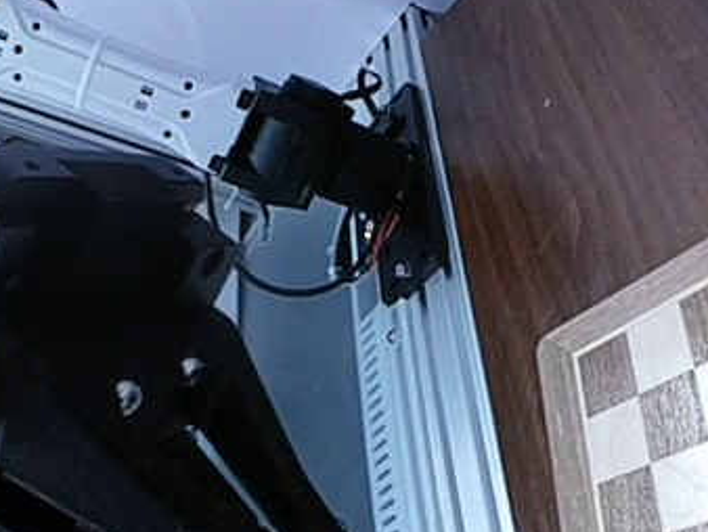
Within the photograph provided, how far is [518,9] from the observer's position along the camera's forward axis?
0.499m

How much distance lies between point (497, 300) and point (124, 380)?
320 mm

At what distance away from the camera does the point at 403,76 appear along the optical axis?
0.629m

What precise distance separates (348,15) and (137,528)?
0.645 metres

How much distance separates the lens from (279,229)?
0.786m

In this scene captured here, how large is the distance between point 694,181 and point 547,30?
0.193 meters

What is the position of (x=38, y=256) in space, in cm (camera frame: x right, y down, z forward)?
(-5.8, -0.3, 12.2)

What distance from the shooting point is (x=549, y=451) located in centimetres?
31.2

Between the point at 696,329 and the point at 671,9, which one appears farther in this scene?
the point at 671,9

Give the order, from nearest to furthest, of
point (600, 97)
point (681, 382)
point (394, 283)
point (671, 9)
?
point (681, 382) < point (671, 9) < point (600, 97) < point (394, 283)

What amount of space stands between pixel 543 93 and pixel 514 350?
171mm

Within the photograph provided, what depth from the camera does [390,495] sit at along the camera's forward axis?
17.86 inches

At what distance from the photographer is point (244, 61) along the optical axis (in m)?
0.742

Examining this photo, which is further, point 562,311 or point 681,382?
point 562,311

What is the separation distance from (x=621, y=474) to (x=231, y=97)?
0.332 meters

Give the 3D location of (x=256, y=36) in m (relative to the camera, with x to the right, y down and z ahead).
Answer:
(-0.105, -0.235, 0.710)

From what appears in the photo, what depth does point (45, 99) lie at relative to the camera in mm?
428

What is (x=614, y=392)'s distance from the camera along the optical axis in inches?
11.34

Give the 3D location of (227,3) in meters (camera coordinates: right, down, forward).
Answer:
(-0.132, -0.260, 0.674)

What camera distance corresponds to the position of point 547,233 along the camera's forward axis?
396mm

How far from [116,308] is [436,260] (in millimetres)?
354

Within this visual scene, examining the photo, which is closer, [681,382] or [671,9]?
[681,382]

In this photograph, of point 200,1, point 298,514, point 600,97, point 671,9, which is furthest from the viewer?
point 200,1
